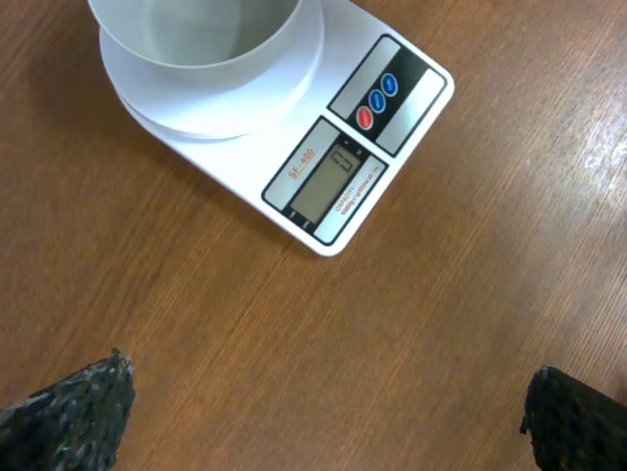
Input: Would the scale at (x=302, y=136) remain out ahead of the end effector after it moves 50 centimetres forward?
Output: no
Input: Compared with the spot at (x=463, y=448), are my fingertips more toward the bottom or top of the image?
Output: top
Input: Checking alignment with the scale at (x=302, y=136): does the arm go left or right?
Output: left
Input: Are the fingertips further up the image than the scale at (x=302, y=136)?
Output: no
